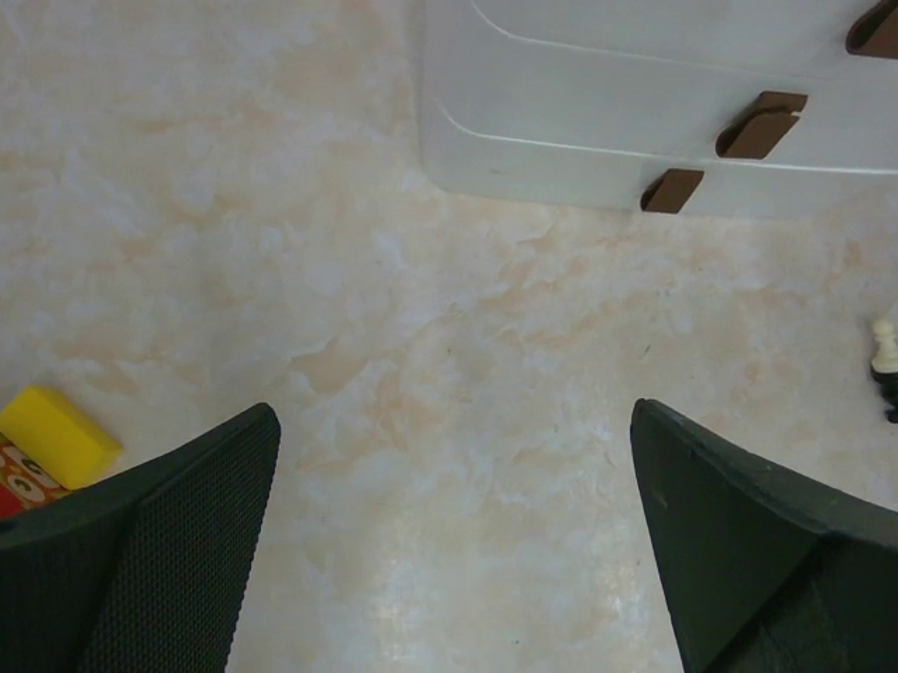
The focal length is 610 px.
- how much further does the gripper need to advance to be level with the drawer at (769, 35)
A: 11.2 inches
B: 22.8 inches
C: 46.1 inches
D: 5.5 inches
- D
- The drawer at (769, 35) on the left side of the tool?
A: No
B: Yes
- A
